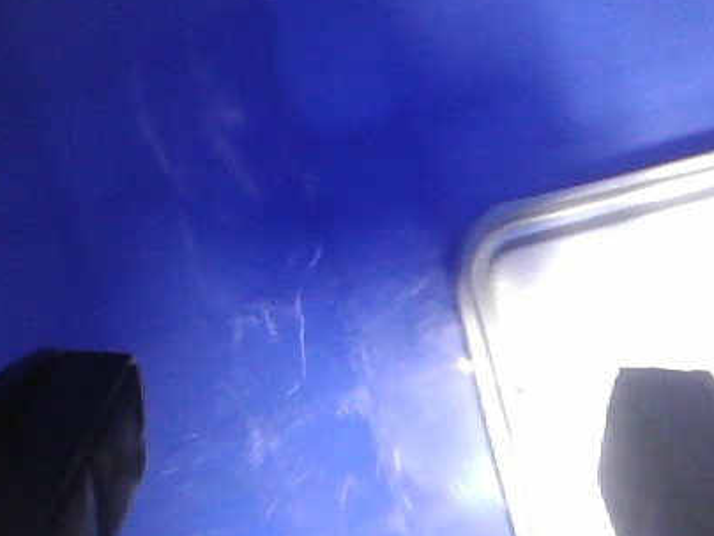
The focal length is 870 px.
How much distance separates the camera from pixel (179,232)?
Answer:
Approximately 21.9 cm.
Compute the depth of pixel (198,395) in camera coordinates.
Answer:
Approximately 22.3 cm.
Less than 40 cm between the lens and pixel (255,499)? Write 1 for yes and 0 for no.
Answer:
1
